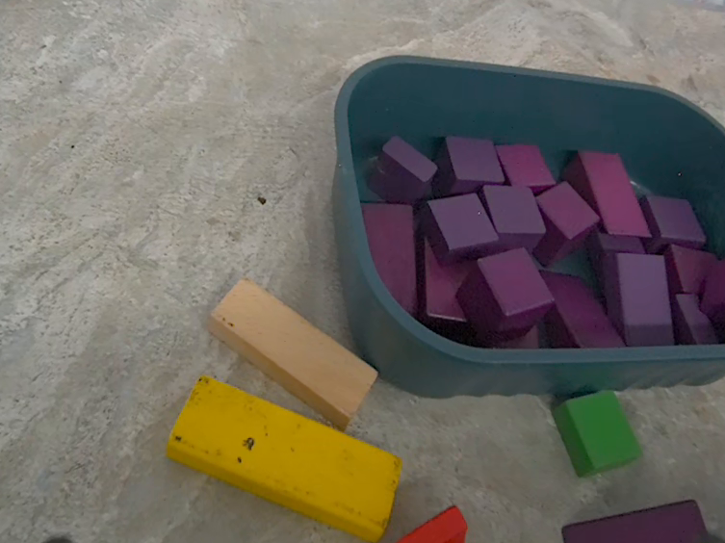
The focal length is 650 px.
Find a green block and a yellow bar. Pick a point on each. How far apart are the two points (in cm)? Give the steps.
Green block: pixel (589, 418), depth ≈ 30.2 cm
Yellow bar: pixel (249, 442), depth ≈ 25.2 cm
Gap across the image ≈ 14.8 cm
Depth gap = 30.2 - 25.2 = 5.0 cm
Straight-line distance = √(gap across the image² + depth gap²) = √(14.8² + 5.0²) = 15.6 cm
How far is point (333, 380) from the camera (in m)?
0.28
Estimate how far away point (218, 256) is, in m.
0.31
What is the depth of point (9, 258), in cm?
28.4
